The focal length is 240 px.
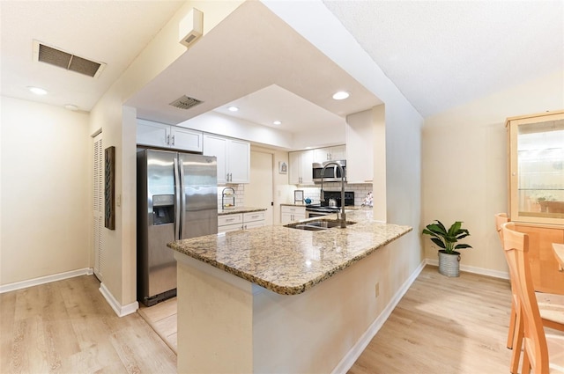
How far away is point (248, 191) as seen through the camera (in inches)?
190

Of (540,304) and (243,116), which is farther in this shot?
(243,116)

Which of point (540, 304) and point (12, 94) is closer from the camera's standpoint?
point (540, 304)

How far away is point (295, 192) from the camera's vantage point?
5.71m

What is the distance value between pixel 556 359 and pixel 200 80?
2.69 metres

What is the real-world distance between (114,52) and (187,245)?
1.83 metres

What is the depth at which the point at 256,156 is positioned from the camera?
16.7 ft

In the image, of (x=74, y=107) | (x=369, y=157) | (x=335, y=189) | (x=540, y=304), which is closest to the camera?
(x=540, y=304)

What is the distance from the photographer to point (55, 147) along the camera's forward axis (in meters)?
3.33

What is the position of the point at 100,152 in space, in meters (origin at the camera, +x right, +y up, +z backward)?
(-2.35, 0.45, -3.12)

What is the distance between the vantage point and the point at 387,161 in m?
2.39

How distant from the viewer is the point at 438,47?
2045 mm

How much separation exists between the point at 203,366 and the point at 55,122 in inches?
151

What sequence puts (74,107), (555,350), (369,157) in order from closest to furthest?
(555,350), (369,157), (74,107)

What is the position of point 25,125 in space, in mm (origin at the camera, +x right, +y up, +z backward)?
(-3295, 794, -3096)

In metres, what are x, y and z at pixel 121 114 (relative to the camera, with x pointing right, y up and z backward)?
(-1.65, 0.74, -2.46)

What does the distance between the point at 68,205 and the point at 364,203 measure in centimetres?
446

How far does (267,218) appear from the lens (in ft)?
17.5

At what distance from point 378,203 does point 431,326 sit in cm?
119

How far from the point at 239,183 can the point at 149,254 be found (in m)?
1.95

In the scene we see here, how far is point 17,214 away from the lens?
306 centimetres

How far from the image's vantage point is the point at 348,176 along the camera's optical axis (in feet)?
9.05
